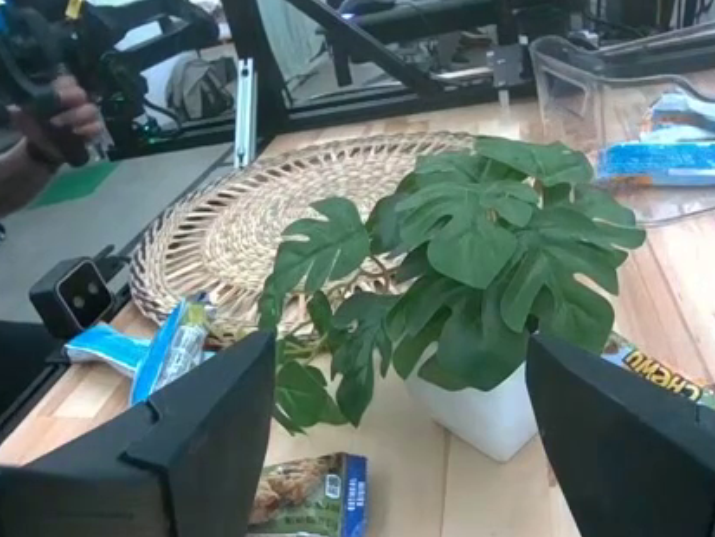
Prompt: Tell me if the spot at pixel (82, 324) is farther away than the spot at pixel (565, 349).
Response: yes

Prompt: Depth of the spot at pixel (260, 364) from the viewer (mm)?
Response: 91 mm

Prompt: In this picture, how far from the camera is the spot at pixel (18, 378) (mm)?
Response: 428 mm

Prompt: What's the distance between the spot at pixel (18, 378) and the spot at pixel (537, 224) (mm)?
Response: 411 mm

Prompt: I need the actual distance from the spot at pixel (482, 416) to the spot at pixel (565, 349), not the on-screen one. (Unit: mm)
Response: 164 mm

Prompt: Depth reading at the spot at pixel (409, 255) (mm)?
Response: 202 mm

